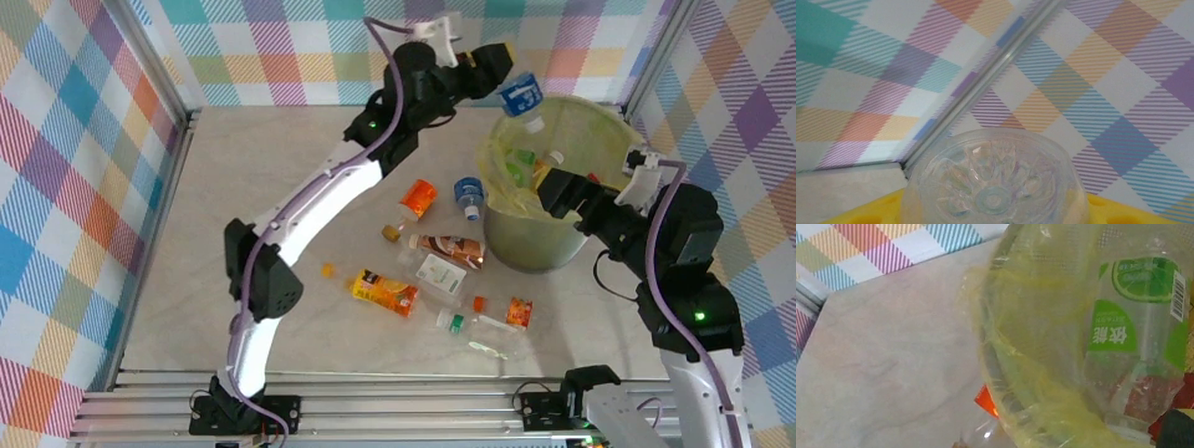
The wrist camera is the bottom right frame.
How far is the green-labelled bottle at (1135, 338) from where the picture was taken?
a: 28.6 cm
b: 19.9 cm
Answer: a
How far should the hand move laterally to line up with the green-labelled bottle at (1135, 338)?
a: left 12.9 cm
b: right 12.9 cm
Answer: b
